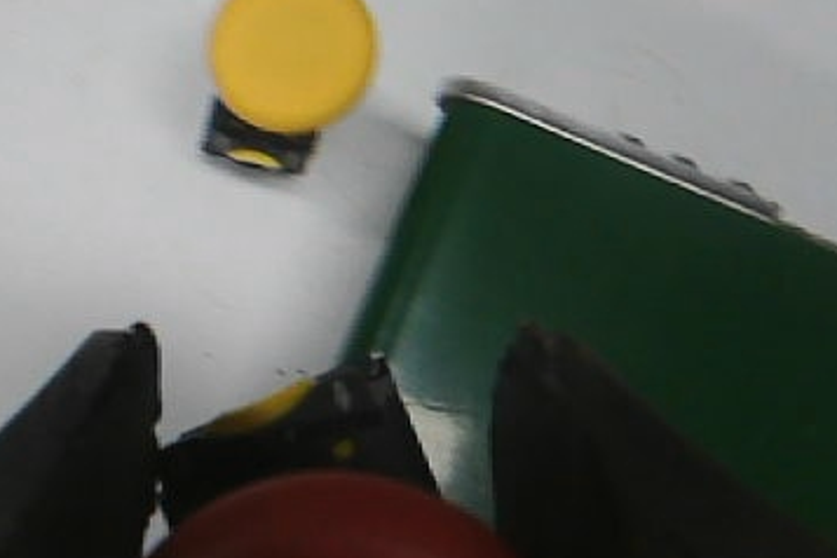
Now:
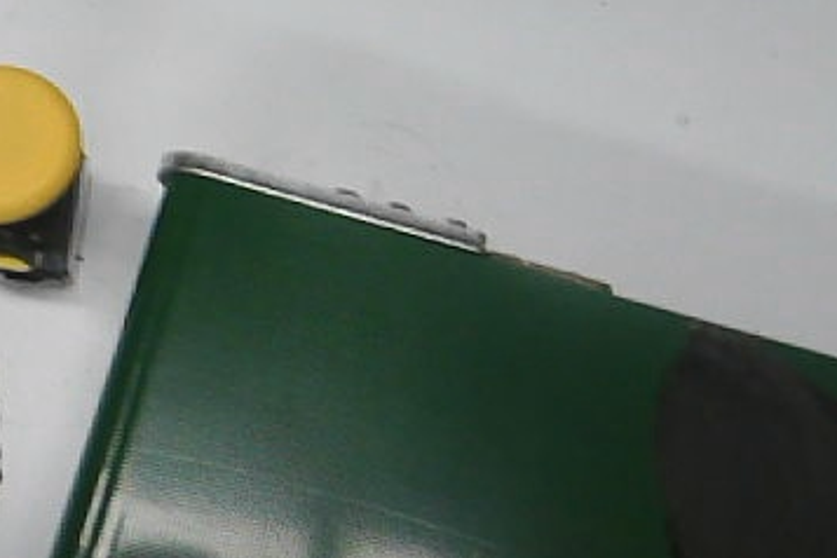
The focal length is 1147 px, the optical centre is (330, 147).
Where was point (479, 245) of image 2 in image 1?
[772, 215]
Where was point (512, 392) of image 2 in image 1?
[780, 377]
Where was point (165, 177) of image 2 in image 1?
[444, 101]
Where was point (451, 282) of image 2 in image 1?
[732, 253]
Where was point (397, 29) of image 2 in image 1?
out of view
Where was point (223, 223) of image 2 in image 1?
[505, 159]
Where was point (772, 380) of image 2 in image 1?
on the gripper
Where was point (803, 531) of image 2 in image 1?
on the gripper
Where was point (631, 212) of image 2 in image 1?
out of view
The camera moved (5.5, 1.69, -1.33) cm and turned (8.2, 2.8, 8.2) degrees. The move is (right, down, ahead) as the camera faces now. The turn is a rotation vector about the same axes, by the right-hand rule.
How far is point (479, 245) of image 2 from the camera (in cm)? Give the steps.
In image 1: (772, 215)
Lens distortion: small
Corrected for the turn = (772, 215) rotated by (-8.2, -2.8, -8.2) degrees = (732, 319)
Parallax in x = 732 - 479 = 253 px
Pixels from centre = 732 - 330 = 402 px
Depth = (focal length · move right - pixels from centre · move ahead) / parallax = (1147 · 5.5 - 402 · (-1.33)) / 253 = (6308.5 - (-534.66)) / 253 = 6843.16 / 253 = 27.0 cm
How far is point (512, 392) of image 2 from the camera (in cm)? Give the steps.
In image 1: (780, 377)
Lens distortion: small
Corrected for the turn = (780, 377) rotated by (-8.2, -2.8, -8.2) degrees = (772, 482)
Parallax in x = 772 - 512 = 260 px
Pixels from centre = 772 - 330 = 442 px
Depth = (focal length · move right - pixels from centre · move ahead) / parallax = (1147 · 5.5 - 442 · (-1.33)) / 260 = (6308.5 - (-587.86)) / 260 = 6896.36 / 260 = 26.5 cm
